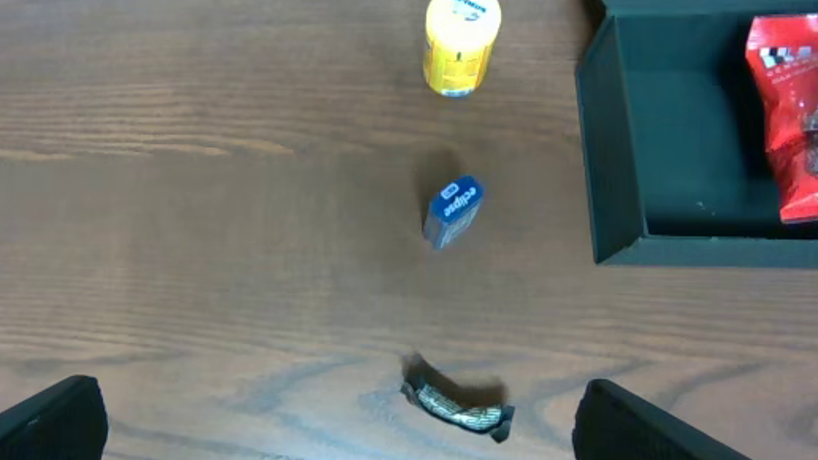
Prompt: fingertips to the small blue Eclipse gum pack at pixel (452, 210) under 60 centimeters? Reply YES or NO.
Response: YES

